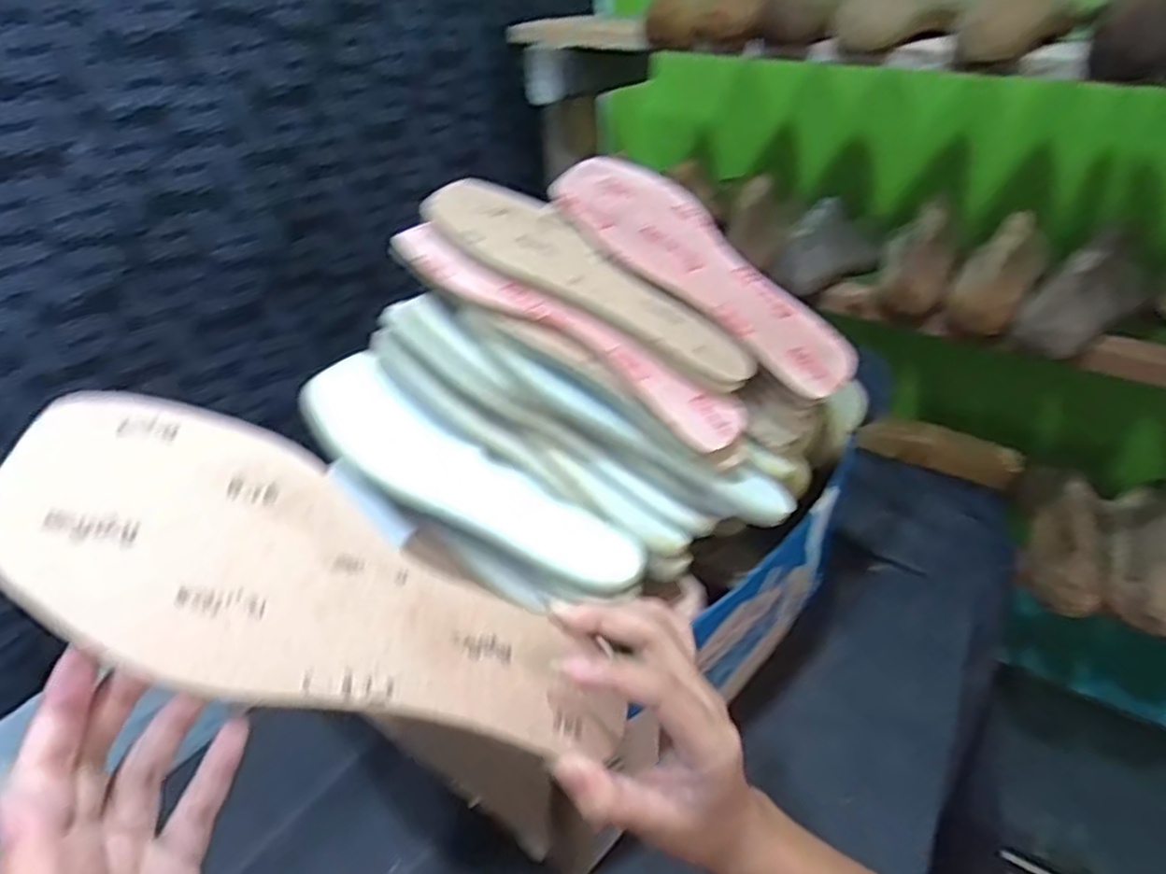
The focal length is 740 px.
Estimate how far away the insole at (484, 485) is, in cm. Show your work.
Edges: (313, 377), (618, 593)
Real span ≈ 22.4 cm
Apparent span = √((618 - 313)² + (593 - 377)²) = 374 px
Distance = focal length · real span / apparent span = 740 · 22.4 / 374 = 44.3 cm
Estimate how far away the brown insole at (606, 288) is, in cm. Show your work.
Edges: (435, 191), (757, 367)
Real span ≈ 23.7 cm
Apparent span = √((757 - 435)² + (367 - 191)²) = 367 px
Distance = focal length · real span / apparent span = 740 · 23.7 / 367 = 47.8 cm
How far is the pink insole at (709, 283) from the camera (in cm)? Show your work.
Edges: (571, 167), (854, 376)
Real span ≈ 24.1 cm
Apparent span = √((854 - 571)² + (376 - 167)²) = 352 px
Distance = focal length · real span / apparent span = 740 · 24.1 / 352 = 50.7 cm
